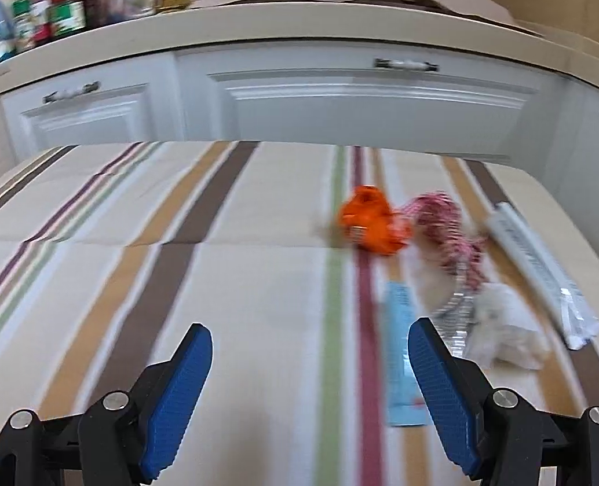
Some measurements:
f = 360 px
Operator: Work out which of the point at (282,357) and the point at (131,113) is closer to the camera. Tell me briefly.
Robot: The closer one is the point at (282,357).
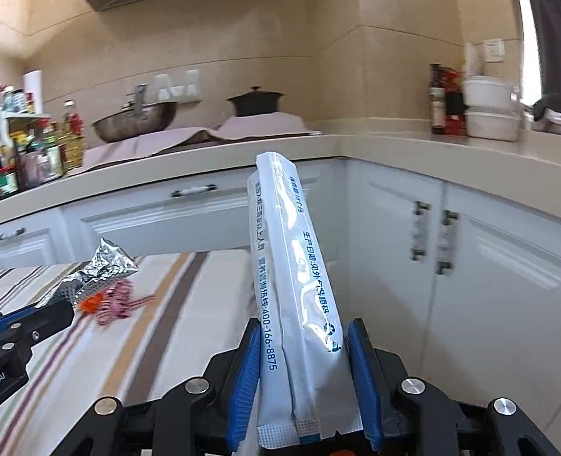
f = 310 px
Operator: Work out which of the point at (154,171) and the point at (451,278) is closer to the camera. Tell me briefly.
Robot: The closer one is the point at (451,278).
